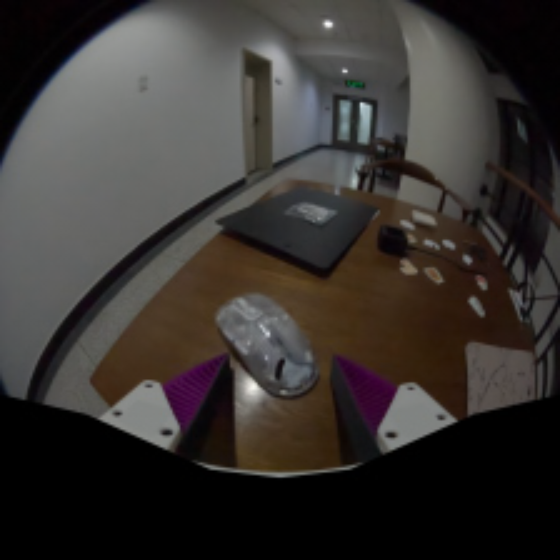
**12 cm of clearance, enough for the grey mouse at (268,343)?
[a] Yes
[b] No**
[a] Yes

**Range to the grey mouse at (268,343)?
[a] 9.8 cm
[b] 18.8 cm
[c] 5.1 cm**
[b] 18.8 cm

